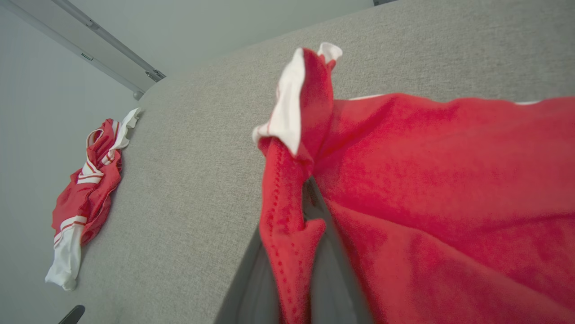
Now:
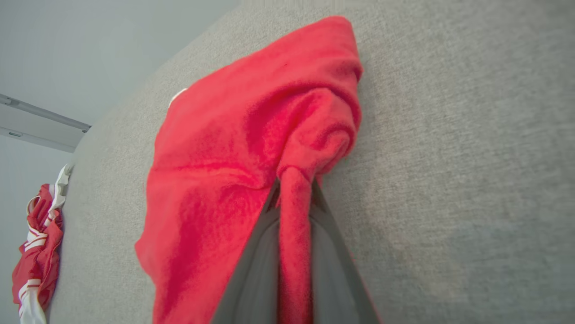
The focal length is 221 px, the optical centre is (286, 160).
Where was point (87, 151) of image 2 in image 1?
[165, 103]
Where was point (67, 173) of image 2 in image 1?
[136, 116]
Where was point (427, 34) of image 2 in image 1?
out of view
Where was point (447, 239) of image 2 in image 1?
out of view
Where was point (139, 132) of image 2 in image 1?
[243, 109]
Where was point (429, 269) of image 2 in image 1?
out of view
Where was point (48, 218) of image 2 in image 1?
[107, 156]
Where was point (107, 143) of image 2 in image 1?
[193, 105]
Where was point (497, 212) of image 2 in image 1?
out of view
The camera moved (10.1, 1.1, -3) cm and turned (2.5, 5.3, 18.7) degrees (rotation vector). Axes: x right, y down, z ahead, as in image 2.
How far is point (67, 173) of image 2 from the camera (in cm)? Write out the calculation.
In image 1: (136, 116)
Lens distortion: too large to triangulate
Depth by eye ~ 43.0 cm
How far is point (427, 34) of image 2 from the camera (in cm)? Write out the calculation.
In image 1: out of view, so can't triangulate
Depth by eye ~ 11.8 cm
